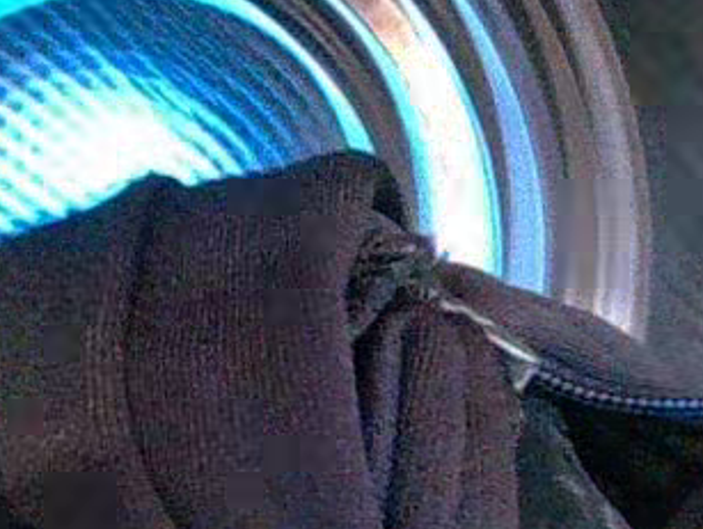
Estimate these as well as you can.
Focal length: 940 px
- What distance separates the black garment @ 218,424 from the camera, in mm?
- 58mm
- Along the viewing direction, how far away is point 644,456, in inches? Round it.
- 4in
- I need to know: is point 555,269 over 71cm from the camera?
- no
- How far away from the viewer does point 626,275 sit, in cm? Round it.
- 46cm
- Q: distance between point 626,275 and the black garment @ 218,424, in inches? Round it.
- 17in
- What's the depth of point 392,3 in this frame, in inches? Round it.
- 19in
